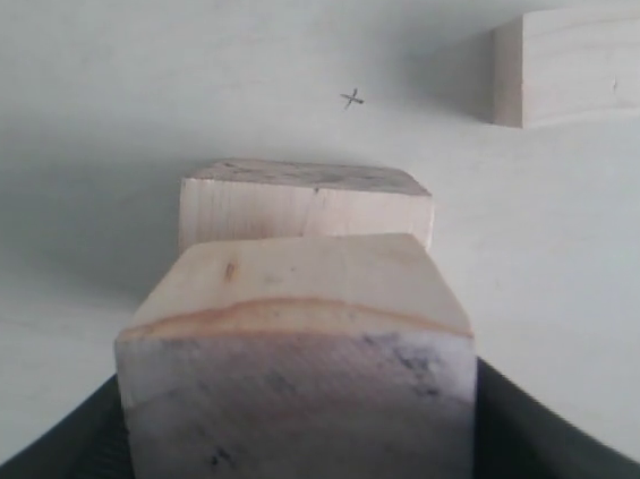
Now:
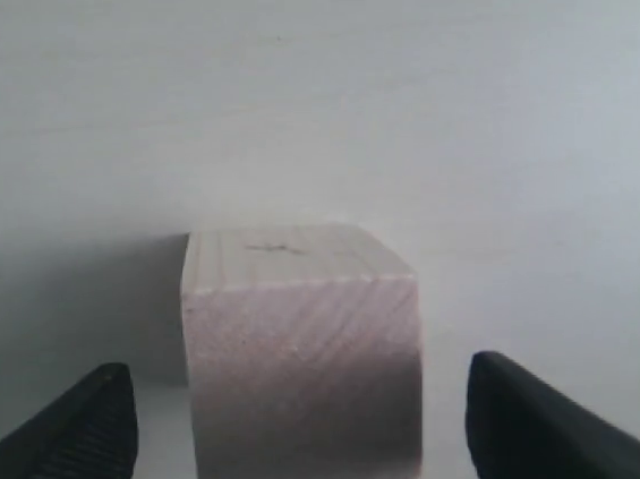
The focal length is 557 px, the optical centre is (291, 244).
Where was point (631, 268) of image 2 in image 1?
out of view
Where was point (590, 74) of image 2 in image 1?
out of view
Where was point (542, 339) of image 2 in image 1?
out of view
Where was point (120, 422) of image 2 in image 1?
on the gripper
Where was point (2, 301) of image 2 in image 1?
out of view
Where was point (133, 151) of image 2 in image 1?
out of view
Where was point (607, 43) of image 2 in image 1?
out of view
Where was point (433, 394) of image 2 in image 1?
on the gripper
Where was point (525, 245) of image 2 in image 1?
out of view
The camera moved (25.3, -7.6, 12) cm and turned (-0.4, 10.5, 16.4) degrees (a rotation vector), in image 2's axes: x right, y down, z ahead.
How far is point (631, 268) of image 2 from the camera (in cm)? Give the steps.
In image 1: out of view, so can't triangulate
Depth ~ 18.1 cm
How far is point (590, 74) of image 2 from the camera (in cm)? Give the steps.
In image 1: out of view, so can't triangulate
Depth ~ 16.5 cm
